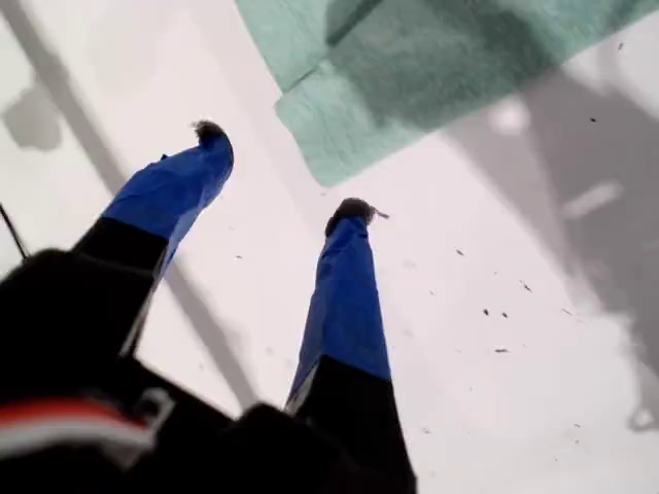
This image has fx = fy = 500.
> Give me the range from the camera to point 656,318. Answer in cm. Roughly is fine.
22
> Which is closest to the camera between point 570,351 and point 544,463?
point 570,351
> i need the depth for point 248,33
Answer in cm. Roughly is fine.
23
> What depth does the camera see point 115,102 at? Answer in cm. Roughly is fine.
30
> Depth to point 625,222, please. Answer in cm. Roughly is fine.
20
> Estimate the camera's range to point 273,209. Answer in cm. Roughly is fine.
29
